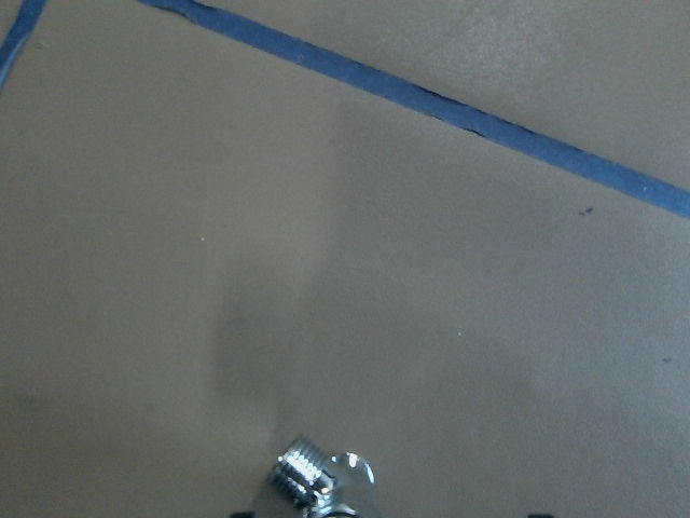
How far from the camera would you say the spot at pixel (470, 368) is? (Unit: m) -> 0.197 m
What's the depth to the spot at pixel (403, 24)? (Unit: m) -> 0.207 m
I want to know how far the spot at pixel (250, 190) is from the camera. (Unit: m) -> 0.203 m
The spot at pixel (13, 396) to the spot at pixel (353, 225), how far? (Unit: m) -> 0.154 m
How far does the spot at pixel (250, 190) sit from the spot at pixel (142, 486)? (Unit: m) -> 0.125 m
